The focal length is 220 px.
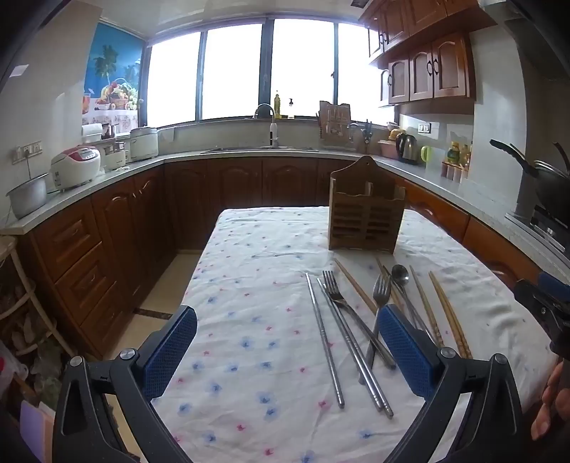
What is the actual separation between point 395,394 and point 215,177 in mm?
1450

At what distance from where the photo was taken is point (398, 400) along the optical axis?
162 millimetres

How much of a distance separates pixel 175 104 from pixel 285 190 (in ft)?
5.078

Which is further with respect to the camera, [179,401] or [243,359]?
[243,359]

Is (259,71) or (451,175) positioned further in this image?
(259,71)

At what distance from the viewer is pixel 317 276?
0.354m

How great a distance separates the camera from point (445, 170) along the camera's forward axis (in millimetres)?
955

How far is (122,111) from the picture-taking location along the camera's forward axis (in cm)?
132.2

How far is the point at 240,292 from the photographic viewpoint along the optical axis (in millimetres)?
315

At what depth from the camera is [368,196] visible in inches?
14.85

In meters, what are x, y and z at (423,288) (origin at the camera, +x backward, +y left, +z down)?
(-0.319, -0.229, 0.076)

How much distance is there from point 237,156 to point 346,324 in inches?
50.50

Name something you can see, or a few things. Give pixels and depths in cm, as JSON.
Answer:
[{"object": "spoon", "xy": [401, 276], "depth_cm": 32.9}, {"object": "wooden utensil holder", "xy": [367, 210], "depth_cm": 39.0}, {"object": "grey counter", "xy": [178, 159], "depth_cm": 127.6}, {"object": "white flowered cloth", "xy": [249, 285], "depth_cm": 33.0}]

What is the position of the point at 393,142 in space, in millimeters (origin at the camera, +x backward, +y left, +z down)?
(-1461, -829, -793)

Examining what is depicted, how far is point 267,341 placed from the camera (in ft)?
0.788

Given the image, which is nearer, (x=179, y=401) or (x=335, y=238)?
(x=179, y=401)

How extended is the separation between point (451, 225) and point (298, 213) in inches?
20.76

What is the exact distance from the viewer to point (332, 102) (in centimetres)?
172.9
